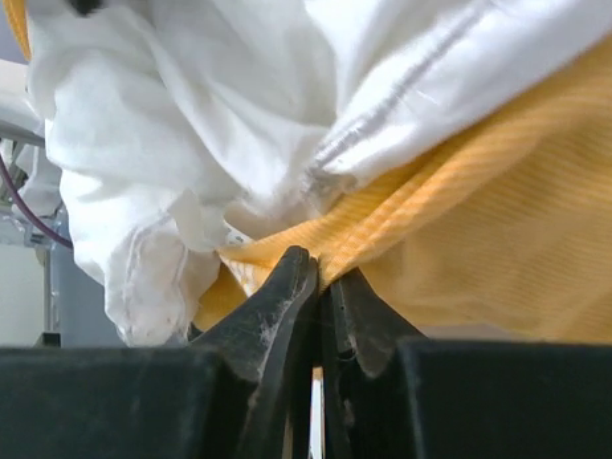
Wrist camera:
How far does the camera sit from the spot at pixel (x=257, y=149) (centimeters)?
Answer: roughly 18.3 cm
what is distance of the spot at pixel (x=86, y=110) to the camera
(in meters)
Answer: roughly 0.221 m
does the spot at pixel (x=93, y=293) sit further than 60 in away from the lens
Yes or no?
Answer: no
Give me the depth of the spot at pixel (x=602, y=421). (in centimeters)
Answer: roughly 3.1 cm
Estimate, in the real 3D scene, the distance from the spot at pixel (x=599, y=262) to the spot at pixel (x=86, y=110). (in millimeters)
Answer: roughly 204 mm
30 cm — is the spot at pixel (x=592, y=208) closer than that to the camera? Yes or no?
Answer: yes
